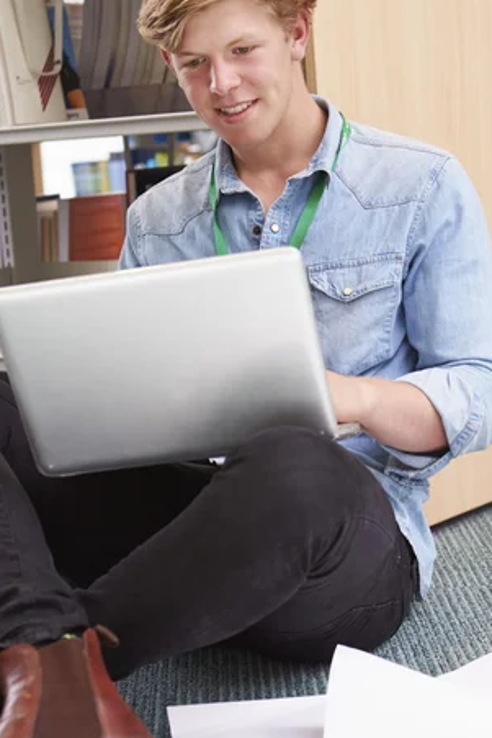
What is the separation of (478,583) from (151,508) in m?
0.50

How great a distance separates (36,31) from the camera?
7.05 ft

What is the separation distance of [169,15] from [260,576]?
539 mm

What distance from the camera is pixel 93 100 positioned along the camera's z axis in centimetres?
213

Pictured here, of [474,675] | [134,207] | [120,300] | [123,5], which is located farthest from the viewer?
[123,5]

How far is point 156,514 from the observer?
4.21 ft

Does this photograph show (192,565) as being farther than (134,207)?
No

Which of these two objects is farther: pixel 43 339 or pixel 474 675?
pixel 474 675

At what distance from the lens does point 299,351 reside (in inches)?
39.2

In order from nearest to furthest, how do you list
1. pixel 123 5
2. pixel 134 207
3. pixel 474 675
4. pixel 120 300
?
pixel 120 300
pixel 474 675
pixel 134 207
pixel 123 5

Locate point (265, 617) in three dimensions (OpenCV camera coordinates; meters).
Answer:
(0.02, 0.23, 1.21)

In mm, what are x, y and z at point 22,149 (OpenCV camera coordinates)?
(-428, -419, 2468)

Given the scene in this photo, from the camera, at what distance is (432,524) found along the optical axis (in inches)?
72.8

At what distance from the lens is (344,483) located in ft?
3.60

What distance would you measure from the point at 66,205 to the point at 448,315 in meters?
1.39

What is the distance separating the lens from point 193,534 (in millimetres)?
1069

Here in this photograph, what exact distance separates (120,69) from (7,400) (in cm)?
97

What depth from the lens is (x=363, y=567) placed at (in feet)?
3.84

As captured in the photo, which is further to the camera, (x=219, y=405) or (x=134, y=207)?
(x=134, y=207)

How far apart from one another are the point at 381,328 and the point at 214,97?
0.94ft

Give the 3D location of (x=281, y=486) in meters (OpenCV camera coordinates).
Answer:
(0.03, 0.10, 1.05)

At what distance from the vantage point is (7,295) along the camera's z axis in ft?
3.29

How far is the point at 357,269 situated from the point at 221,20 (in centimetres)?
28
